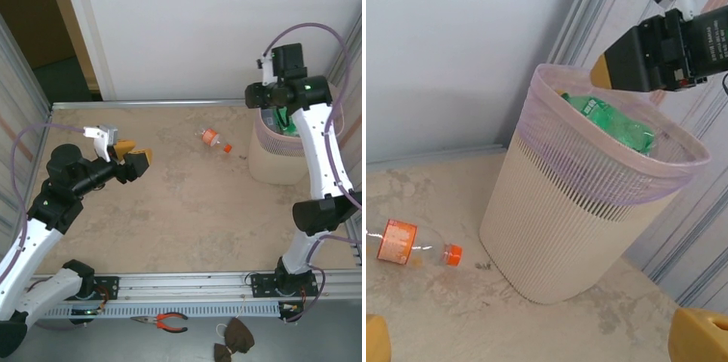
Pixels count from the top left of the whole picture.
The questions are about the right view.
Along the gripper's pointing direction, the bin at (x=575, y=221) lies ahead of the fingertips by 35.7 centimeters.
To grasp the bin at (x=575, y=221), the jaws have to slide right.
